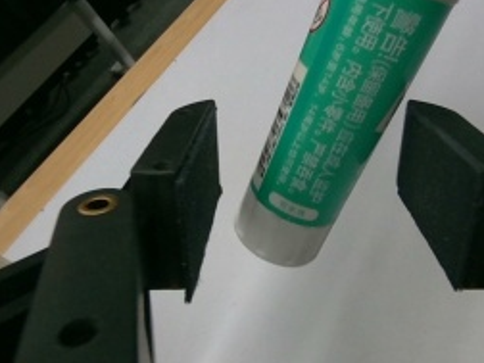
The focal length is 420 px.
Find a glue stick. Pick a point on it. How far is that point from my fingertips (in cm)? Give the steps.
Where the fingertips would meet: at (317, 159), depth ≈ 11.2 cm
Glue stick: at (387, 2), depth ≈ 8.0 cm
Forward = object depth - fingertip depth = 8.0 - 11.2 = -3.2 cm
Right of the fingertips ≈ 1.0 cm
Down from the fingertips ≈ -3.1 cm
Distance = sqrt(forward^2 + right^2 + down^2) = sqrt((-3.2)^2 + 1.0^2 + (-3.1)^2) = 4.6 cm
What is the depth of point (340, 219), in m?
0.254
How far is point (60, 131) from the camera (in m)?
1.803
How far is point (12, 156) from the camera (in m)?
1.831
